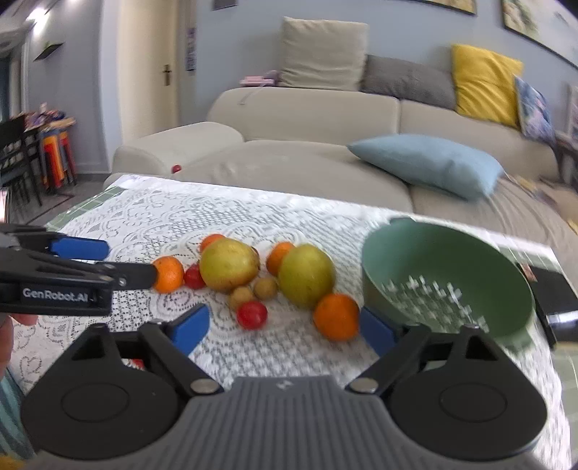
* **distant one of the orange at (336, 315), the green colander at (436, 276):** The green colander
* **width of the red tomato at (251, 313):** 31 millimeters
